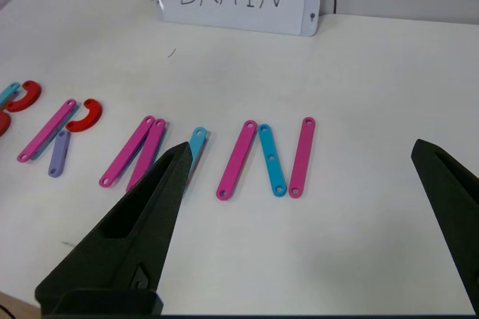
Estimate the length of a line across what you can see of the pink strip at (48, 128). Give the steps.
True span ≈ 12.9 cm
Edge pixels: (20, 161), (74, 99)
Apparent span = sqrt((74 - 20)^2 + (161 - 99)^2) = 82 px
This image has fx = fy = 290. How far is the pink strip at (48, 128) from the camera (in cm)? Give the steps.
Distance = focal length * true span / apparent span = 290 * 12.9 / 82 = 45.6 cm
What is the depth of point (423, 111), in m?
0.415
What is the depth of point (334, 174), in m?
0.381
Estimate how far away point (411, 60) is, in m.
0.466
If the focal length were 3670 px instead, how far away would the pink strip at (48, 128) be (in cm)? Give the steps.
Distance = focal length * true span / apparent span = 3670 * 12.9 / 82 = 577.4 cm
